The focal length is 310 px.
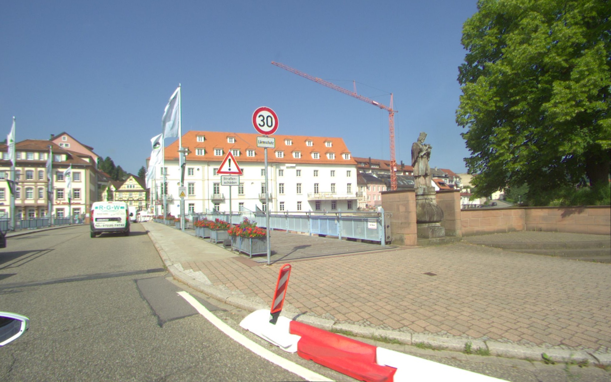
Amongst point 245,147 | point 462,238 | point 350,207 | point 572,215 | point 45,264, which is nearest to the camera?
point 45,264

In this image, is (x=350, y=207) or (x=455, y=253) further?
(x=350, y=207)

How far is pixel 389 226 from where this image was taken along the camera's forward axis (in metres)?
9.65

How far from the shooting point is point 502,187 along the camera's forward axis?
55.0ft

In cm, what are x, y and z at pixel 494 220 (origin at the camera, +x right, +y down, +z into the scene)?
(729, 88, 1208)

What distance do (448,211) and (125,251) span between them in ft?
35.2

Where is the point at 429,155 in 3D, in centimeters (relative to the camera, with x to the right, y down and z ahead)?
(403, -129, 1019)

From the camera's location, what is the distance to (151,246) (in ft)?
37.6

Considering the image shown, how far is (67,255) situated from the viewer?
379 inches

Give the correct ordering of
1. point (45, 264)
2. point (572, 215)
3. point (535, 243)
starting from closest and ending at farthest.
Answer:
point (45, 264), point (535, 243), point (572, 215)

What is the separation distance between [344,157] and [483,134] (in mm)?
51807

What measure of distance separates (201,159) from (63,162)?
2503 centimetres

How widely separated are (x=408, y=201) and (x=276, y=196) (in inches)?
2132

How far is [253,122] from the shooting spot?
21.3 feet

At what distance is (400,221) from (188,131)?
205 ft

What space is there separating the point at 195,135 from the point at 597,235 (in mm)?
63713

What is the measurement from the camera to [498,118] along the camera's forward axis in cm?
1567

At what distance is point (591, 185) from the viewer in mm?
13984

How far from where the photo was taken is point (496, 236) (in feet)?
36.6

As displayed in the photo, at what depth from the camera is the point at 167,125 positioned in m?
18.8

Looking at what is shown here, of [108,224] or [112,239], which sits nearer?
[112,239]

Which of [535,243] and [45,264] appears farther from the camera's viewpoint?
[535,243]

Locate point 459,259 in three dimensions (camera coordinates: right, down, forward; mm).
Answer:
(3690, 1442, 7492)
